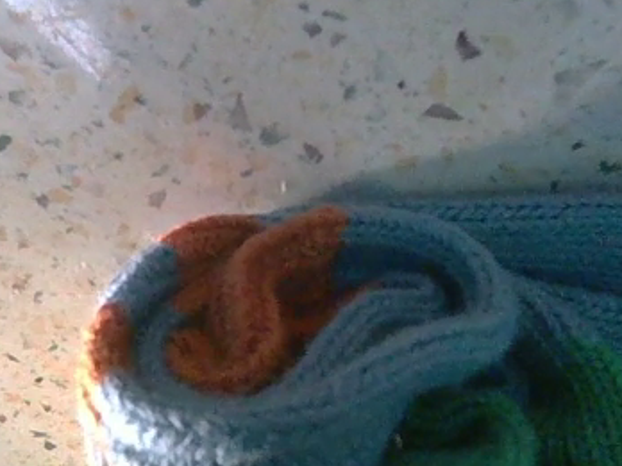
(1) Depth of the grey-blue sock seen at 395,402 from the viewer, in centimeters? Just the number.
Solution: 6.4
(2) Compute the norm of the vector from the spot at pixel 540,347 to the grey-blue sock seen at 395,402. [centimeters] Just the number.
Solution: 2.1
(3) How much distance lies between the spot at pixel 603,357 and the spot at pixel 147,340, point to point, in centimeters? Just the number.
Solution: 4.8
(4) Camera-to-spot at pixel 603,357 range, in centimeters? Just the number.
Solution: 7.5
(5) Looking at this photo, what's the depth of the spot at pixel 540,347, in centimeters? Just the number.
Solution: 7.6
